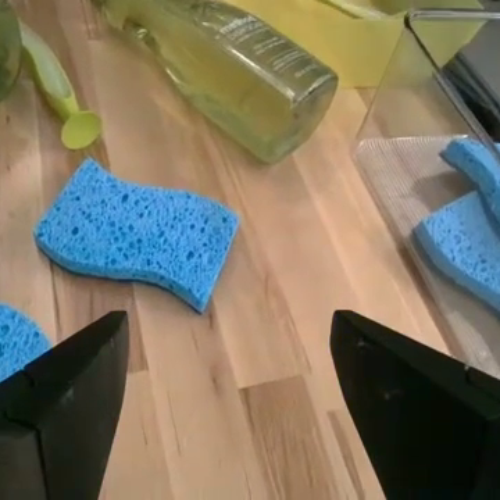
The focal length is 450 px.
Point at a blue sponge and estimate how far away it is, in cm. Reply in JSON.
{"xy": [122, 229], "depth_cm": 25.8}
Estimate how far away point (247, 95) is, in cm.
29.3
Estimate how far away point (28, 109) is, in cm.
31.8
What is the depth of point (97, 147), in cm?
31.0
